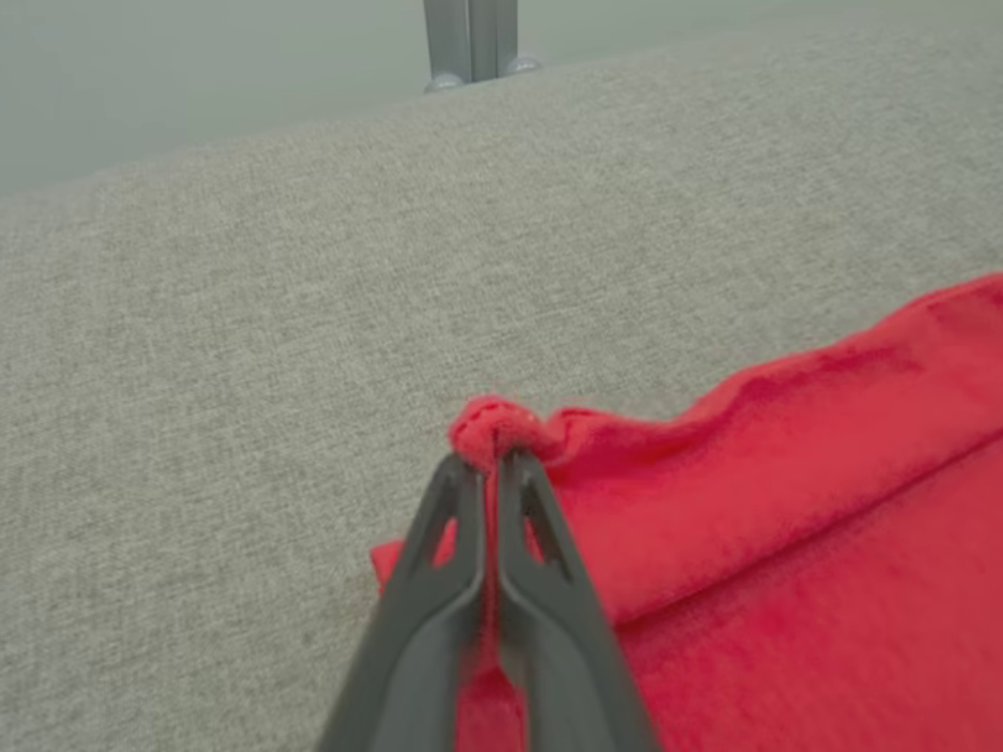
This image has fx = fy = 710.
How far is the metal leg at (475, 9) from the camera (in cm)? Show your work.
Physical size ≈ 7.3 cm
Opposite edges: (424, 11), (516, 9)
Apparent size = √((516 - 424)² + (11 - 9)²) = 92 px
Depth = focal length · physical size / apparent size = 710 · 7.3 / 92 = 56.3 cm
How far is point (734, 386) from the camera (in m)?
0.147
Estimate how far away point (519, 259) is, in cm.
19.7
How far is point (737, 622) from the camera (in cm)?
12.9
